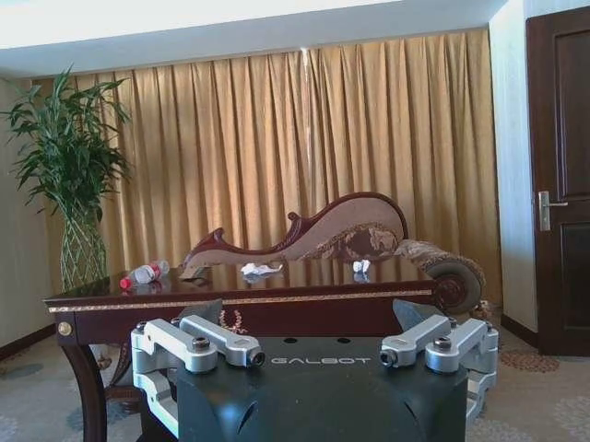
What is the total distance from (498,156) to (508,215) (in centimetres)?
45.6

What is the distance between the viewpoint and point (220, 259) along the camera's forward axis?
2591 mm

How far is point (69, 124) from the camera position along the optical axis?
246.0cm

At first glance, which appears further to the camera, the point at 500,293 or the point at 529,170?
the point at 500,293

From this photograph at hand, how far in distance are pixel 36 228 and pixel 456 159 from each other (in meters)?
3.810

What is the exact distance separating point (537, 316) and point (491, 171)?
4.325 ft

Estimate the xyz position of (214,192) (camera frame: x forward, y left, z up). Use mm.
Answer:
(3261, 694, 277)

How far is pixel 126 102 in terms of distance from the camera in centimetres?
326.3

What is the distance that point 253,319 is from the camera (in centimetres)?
106.6

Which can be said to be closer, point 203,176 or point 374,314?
point 374,314

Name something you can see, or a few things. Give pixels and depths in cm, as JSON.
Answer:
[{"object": "tissue", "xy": [260, 269], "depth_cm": 126.6}, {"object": "bottle", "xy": [143, 273], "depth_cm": 123.4}]

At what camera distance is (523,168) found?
231.9 cm

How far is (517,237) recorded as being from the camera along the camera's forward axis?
96.20 inches

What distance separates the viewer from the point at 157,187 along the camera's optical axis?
3305mm

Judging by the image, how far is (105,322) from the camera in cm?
112.4

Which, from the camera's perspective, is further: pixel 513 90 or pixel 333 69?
pixel 333 69

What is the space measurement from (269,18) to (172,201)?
69.33 inches

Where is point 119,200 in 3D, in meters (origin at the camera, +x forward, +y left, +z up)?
(3.330, 1.594, 0.216)
